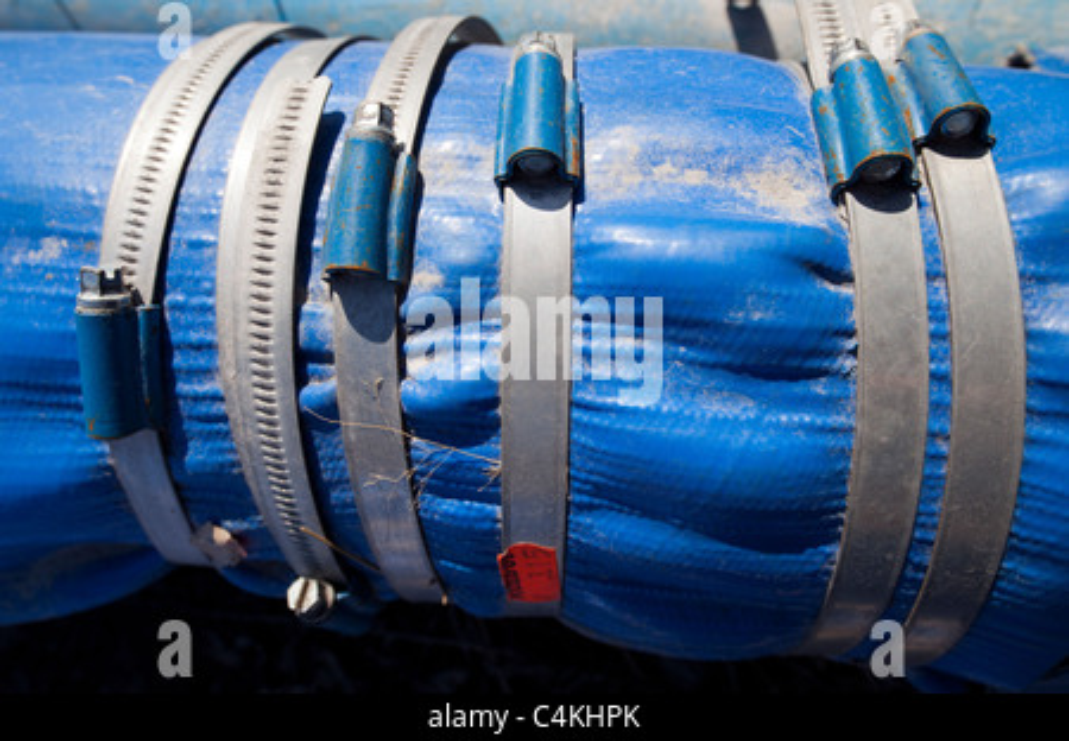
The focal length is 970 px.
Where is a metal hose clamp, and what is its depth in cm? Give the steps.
Location: (376, 293)
Endpoints: (386, 578), (414, 22)
Size in the image = sqrt((414 - 386)^2 + (578 - 22)^2) = 557 px
Real size: about 10.6 cm
Distance = focal length * real size / size in the image = 970 * 10.6 / 557 = 18.5 cm
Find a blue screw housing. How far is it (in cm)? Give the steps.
Location: (540, 117)
Endpoints: (540, 51), (557, 174)
Size in the image = sqrt((557 - 540)^2 + (174 - 51)^2) = 124 px
Real size: about 2.4 cm
Distance = focal length * real size / size in the image = 970 * 2.4 / 124 = 18.8 cm
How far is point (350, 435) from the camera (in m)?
0.190
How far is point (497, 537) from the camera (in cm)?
19.8
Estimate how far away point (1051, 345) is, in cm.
17.6
